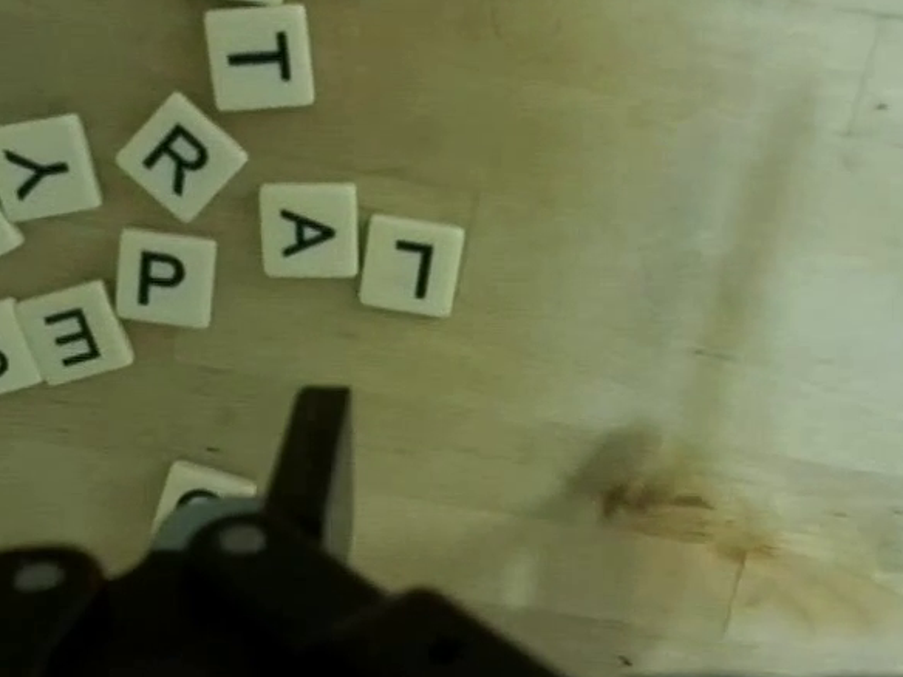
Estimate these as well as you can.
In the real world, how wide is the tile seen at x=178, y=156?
1.9 cm

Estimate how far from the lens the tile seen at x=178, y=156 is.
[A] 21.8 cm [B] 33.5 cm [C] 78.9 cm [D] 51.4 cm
A

